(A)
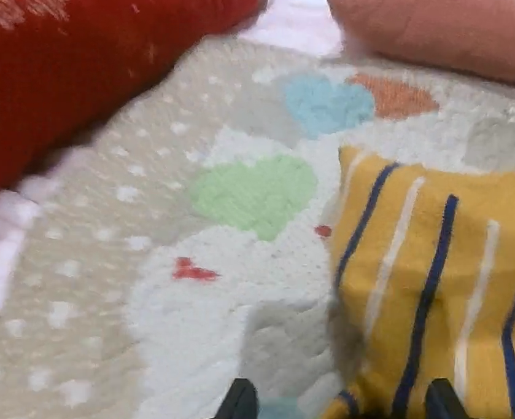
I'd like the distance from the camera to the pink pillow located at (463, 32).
Somewhere near 397 mm.
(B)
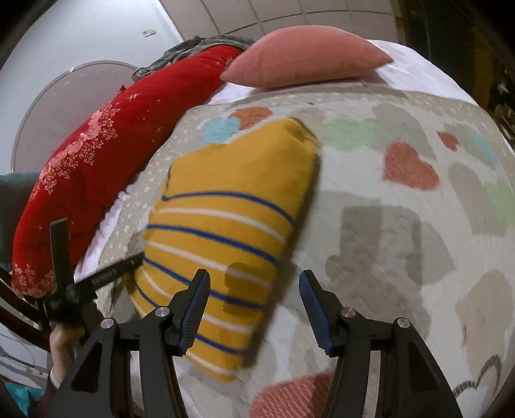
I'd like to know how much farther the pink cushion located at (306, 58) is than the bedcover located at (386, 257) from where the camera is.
Something like 163 mm.
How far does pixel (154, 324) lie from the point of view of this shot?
Depth: 65 mm.
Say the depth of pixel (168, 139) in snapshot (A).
306 mm or so.
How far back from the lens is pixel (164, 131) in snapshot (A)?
316 mm.
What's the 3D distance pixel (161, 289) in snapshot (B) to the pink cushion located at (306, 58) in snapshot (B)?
Roughly 500 mm in a straight line.
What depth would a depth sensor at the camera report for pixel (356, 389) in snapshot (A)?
Maybe 131 mm.
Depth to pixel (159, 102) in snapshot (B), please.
The depth is 427 mm.
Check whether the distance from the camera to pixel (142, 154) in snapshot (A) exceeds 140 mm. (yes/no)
yes
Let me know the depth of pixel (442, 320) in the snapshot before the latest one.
Its depth is about 131 mm.
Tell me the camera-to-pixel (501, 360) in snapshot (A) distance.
About 117 mm.
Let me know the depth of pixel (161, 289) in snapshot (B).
Somewhere near 158 mm.
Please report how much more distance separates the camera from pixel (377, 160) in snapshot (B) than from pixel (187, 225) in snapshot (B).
Close to 46 mm.
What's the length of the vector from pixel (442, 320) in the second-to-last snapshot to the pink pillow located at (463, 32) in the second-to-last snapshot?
Approximately 425 mm.
